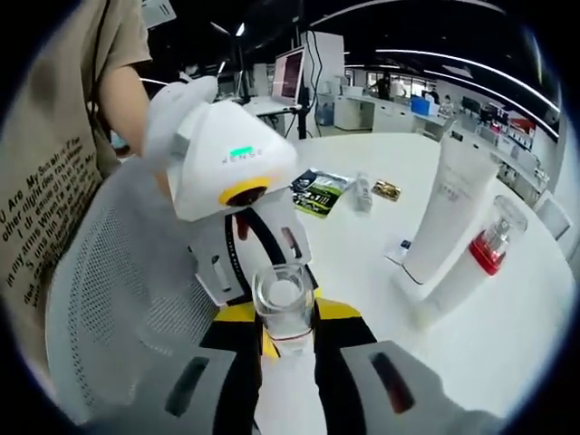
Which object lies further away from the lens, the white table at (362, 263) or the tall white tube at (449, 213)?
the white table
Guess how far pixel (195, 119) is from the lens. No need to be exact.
7 centimetres
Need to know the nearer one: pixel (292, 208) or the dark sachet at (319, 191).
pixel (292, 208)
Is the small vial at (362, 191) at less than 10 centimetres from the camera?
nope
